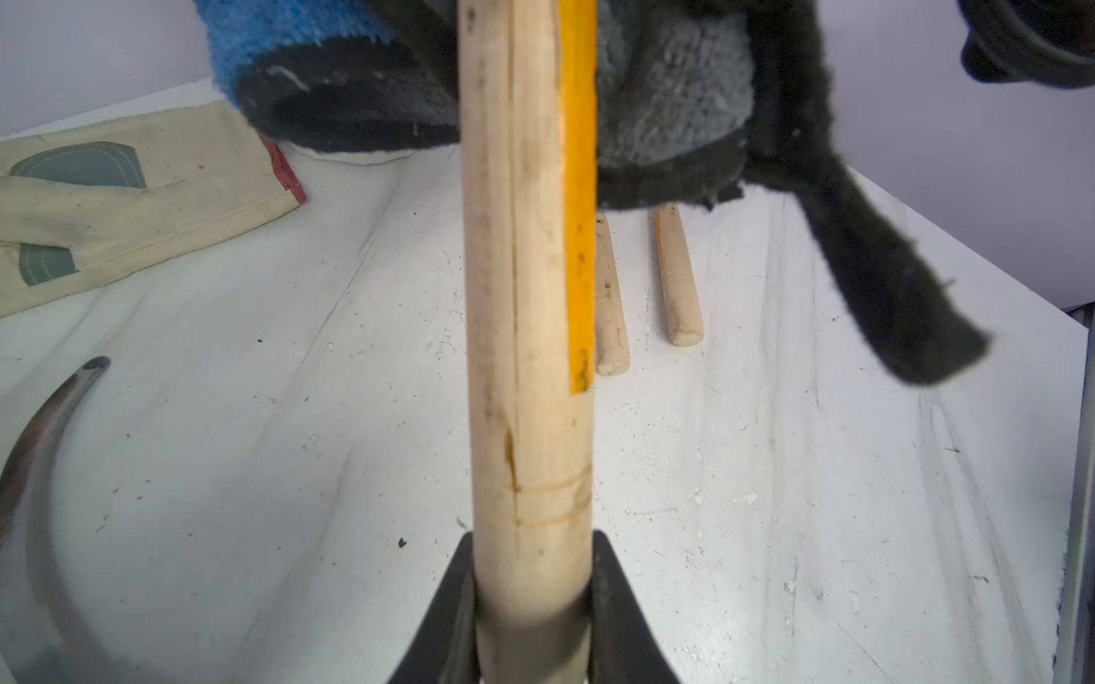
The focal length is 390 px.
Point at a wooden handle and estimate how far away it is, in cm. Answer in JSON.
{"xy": [526, 41], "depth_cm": 5.5}
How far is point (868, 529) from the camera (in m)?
0.249
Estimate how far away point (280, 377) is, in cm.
23.1
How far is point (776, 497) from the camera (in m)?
0.248
